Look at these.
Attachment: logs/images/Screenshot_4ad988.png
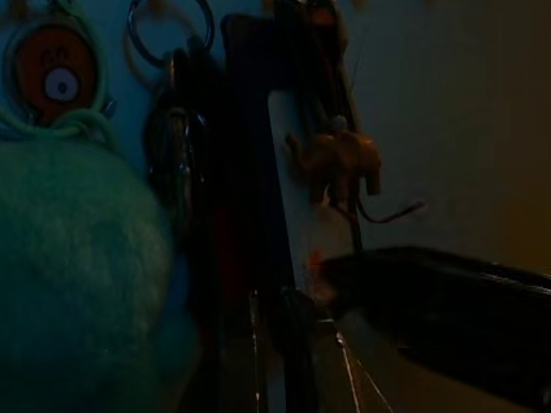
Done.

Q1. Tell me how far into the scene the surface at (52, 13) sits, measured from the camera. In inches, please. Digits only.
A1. 5.3

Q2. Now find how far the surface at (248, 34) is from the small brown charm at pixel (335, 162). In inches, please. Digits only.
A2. 1.8

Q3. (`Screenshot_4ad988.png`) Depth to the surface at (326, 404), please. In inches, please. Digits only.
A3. 2.9

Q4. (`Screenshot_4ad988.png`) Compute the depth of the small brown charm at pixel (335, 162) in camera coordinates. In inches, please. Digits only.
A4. 6.4

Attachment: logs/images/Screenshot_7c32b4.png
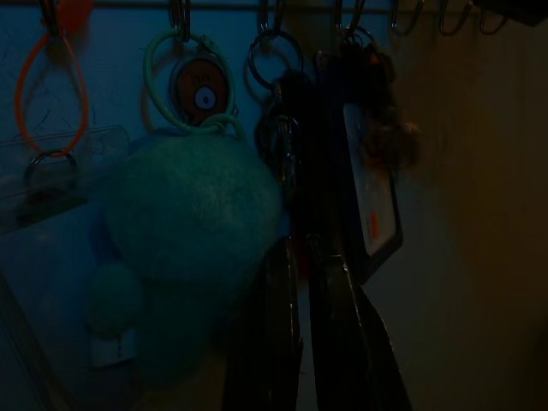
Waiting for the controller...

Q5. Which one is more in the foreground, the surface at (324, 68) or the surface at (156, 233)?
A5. surface at (156, 233)

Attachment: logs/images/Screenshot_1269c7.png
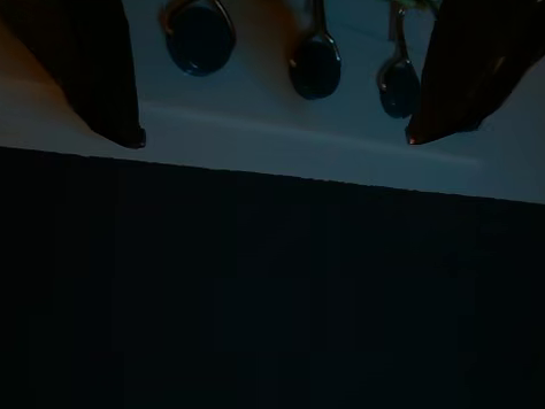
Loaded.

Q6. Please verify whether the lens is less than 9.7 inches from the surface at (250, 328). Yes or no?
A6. Yes

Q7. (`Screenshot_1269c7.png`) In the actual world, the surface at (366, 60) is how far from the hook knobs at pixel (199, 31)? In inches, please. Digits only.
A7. 2.5

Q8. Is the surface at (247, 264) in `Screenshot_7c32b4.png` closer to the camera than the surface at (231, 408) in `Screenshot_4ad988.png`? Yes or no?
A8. No

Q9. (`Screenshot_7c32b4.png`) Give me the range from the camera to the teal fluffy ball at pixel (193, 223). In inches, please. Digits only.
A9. 3.6

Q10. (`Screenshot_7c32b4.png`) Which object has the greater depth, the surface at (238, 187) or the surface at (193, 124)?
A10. surface at (193, 124)

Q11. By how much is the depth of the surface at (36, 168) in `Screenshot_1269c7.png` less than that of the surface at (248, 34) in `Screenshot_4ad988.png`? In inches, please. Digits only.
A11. 2.3

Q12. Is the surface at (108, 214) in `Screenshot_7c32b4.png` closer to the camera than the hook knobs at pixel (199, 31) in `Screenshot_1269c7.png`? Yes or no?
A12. Yes

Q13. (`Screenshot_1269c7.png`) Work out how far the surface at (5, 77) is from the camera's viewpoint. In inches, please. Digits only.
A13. 3.7

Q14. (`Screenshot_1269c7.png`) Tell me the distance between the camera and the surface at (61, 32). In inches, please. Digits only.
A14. 2.7

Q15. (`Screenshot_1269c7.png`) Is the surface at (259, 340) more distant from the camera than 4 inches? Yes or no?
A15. Yes

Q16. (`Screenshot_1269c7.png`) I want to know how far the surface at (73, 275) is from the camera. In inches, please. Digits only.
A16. 4.1

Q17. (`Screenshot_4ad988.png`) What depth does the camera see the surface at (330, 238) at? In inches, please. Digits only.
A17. 6.8

